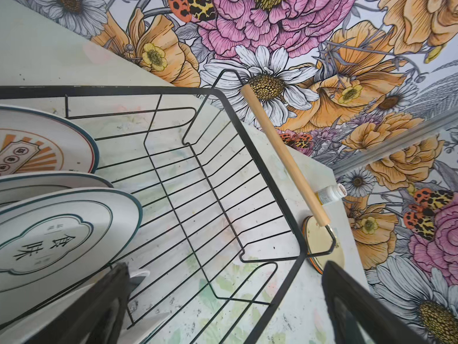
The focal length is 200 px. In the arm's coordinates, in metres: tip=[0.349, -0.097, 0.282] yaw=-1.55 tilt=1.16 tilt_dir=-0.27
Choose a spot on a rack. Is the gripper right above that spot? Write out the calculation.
Rack: at (182, 157)
Where the gripper would land: (120, 297)
Error right in the picture ≈ 0.058 m
Error up in the picture ≈ 0.247 m
Picture right, in the arm's axes = (cos(yaw), sin(yaw)) = (cos(-1.55), sin(-1.55)) = (0.021, -1.000)
Picture up, in the arm's axes = (-sin(yaw), cos(yaw)) = (1.000, 0.021)
Move = error right * picture right + error up * picture up = 0.058 * (0.021, -1.000) + 0.247 * (1.000, 0.021) = (0.248, -0.053) m
New position = tip + move = (0.349, -0.097) + (0.248, -0.053) = (0.597, -0.150) m
Distance to move = sqrt(0.248^2 + (-0.053)^2) = 0.254 m
Lined up (within 0.02 m)? 0.254 >= 0.02, so no
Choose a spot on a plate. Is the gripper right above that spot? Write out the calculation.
Plate: at (8, 139)
Where the gripper would land: (120, 297)
Error right in the picture ≈ -0.150 m
Error up in the picture ≈ 0.111 m
Picture right, in the arm's axes = (cos(yaw), sin(yaw)) = (cos(-1.55), sin(-1.55)) = (0.021, -1.000)
Picture up, in the arm's axes = (-sin(yaw), cos(yaw)) = (1.000, 0.021)
Move = error right * picture right + error up * picture up = -0.150 * (0.021, -1.000) + 0.111 * (1.000, 0.021) = (0.108, 0.152) m
New position = tip + move = (0.349, -0.097) + (0.108, 0.152) = (0.457, 0.055) m
Distance to move = sqrt(0.108^2 + 0.152^2) = 0.186 m
Lined up (within 0.02 m)? 0.186 >= 0.02, so no
